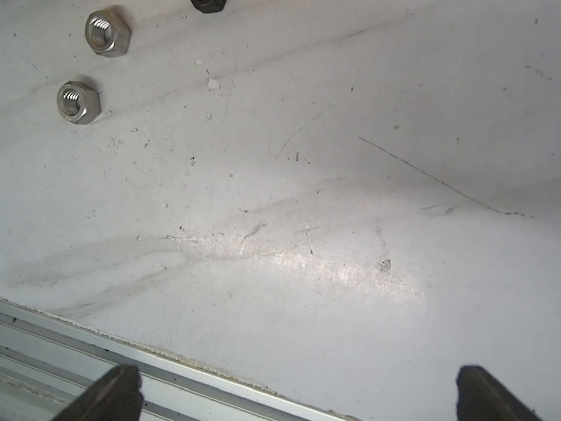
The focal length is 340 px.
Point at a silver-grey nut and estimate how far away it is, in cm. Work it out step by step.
Position in the image: (106, 29)
Edge pixels: (85, 33), (130, 33)
Apparent span = 130 − 85 = 45 px
Actual span ≈ 2.8 cm
Depth = focal length × actual span ÷ apparent span = 340 × 2.8 ÷ 45 = 21.2 cm
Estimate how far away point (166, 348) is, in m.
0.250
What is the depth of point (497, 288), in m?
0.188
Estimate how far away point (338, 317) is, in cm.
21.3
